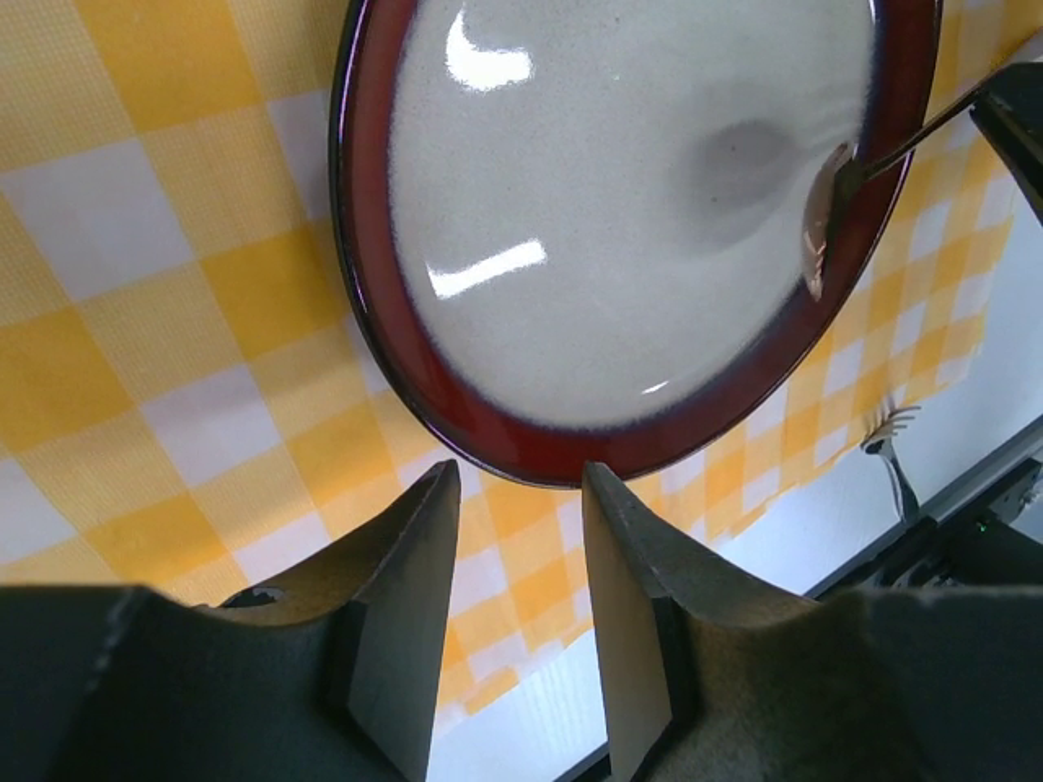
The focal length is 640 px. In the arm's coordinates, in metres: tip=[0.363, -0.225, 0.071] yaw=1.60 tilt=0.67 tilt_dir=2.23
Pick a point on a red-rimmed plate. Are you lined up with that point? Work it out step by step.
Red-rimmed plate: pixel (509, 326)
Going straight down, the gripper lands at: (454, 413)
Offset right in the image ≈ 0.022 m
Offset up in the image ≈ 0.016 m
Image right, in the arm's axes = (cos(yaw), sin(yaw)) = (cos(1.60), sin(1.60)) = (-0.029, 1.000)
Image up, in the arm's axes = (-sin(yaw), cos(yaw)) = (-1.000, -0.029)
Move = offset right × image right + offset up × image up = 0.022 × (-0.029, 1.000) + 0.016 × (-1.000, -0.029) = (-0.017, 0.022) m
Target = tip + move = (0.363, -0.225) + (-0.017, 0.022) = (0.346, -0.203) m
Distance to move = √((-0.017)² + 0.022²) = 0.028 m
Lined up (within 0.02 m)? 0.028 ≥ 0.02, so no
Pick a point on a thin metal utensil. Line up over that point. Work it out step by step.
Thin metal utensil: pixel (877, 443)
Going straight down, the gripper lands at: (454, 413)
Offset right in the image ≈ 0.267 m
Offset up in the image ≈ -0.111 m
Image right, in the arm's axes = (cos(yaw), sin(yaw)) = (cos(1.60), sin(1.60)) = (-0.029, 1.000)
Image up, in the arm's axes = (-sin(yaw), cos(yaw)) = (-1.000, -0.029)
Move = offset right × image right + offset up × image up = 0.267 × (-0.029, 1.000) + (-0.111) × (-1.000, -0.029) = (0.103, 0.270) m
Target = tip + move = (0.363, -0.225) + (0.103, 0.270) = (0.466, 0.045) m
Distance to move = √(0.103² + 0.270²) = 0.289 m
Lined up already (within 0.02 m)? 0.289 ≥ 0.02, so no
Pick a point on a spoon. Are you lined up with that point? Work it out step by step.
Spoon: pixel (841, 175)
Going straight down, the gripper lands at: (454, 413)
Offset right in the image ≈ 0.155 m
Offset up in the image ≈ 0.047 m
Image right, in the arm's axes = (cos(yaw), sin(yaw)) = (cos(1.60), sin(1.60)) = (-0.029, 1.000)
Image up, in the arm's axes = (-sin(yaw), cos(yaw)) = (-1.000, -0.029)
Move = offset right × image right + offset up × image up = 0.155 × (-0.029, 1.000) + 0.047 × (-1.000, -0.029) = (-0.051, 0.154) m
Target = tip + move = (0.363, -0.225) + (-0.051, 0.154) = (0.312, -0.071) m
Distance to move = √((-0.051)² + 0.154²) = 0.162 m
Lined up (within 0.02 m)? 0.162 ≥ 0.02, so no
